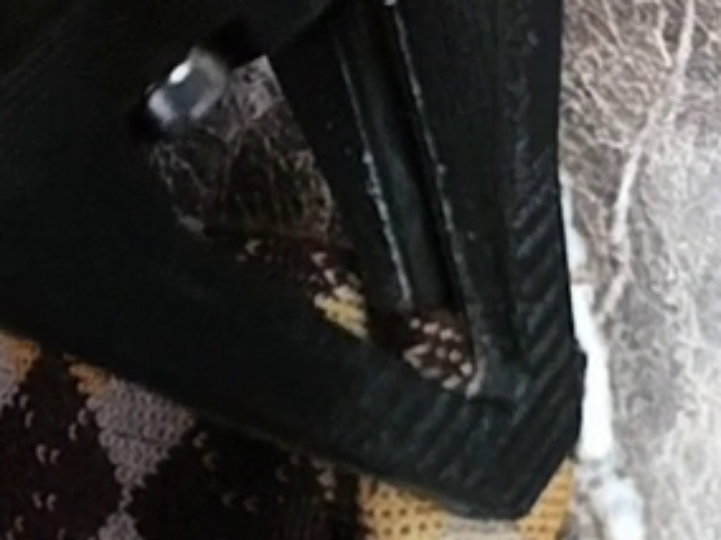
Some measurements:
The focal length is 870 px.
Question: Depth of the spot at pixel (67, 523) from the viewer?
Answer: roughly 0.113 m

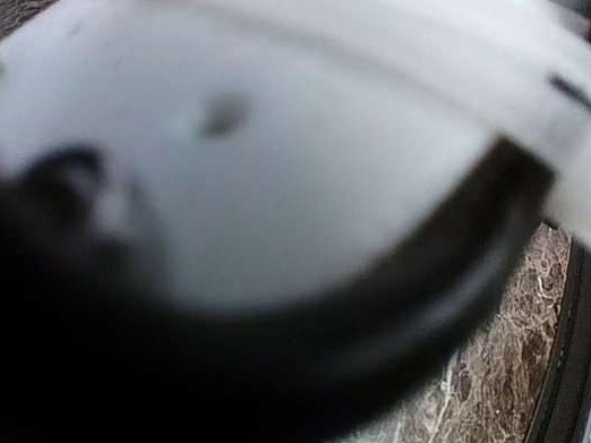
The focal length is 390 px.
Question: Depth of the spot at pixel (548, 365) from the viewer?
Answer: roughly 0.197 m

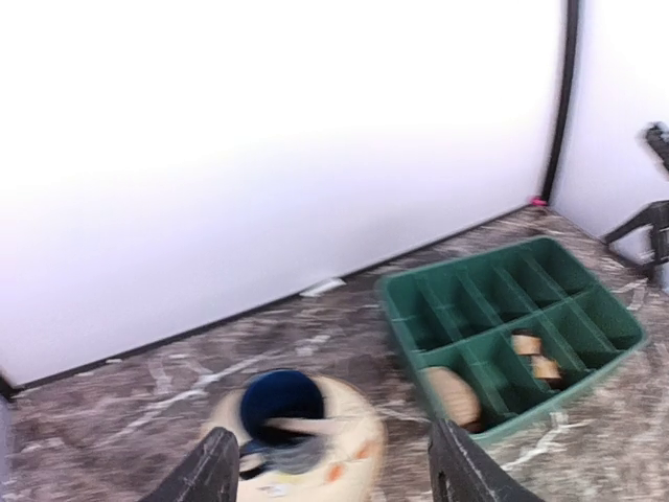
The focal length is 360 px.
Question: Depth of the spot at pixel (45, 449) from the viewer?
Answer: roughly 0.340 m

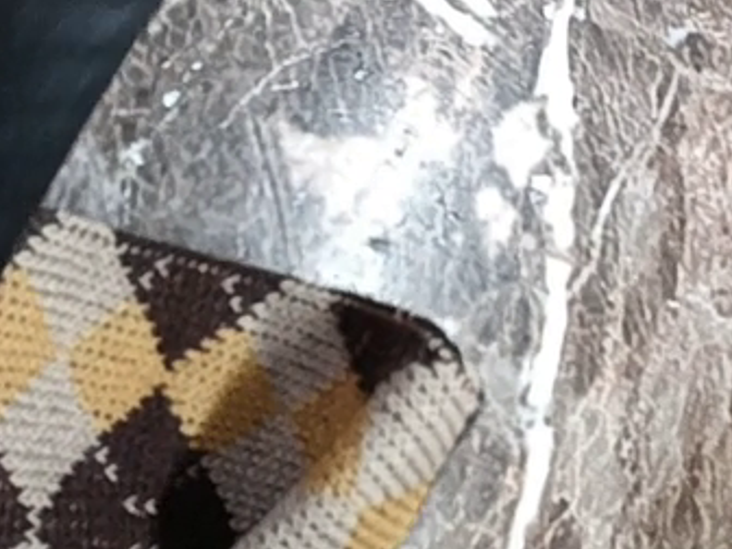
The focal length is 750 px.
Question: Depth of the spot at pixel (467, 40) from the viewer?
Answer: roughly 0.116 m

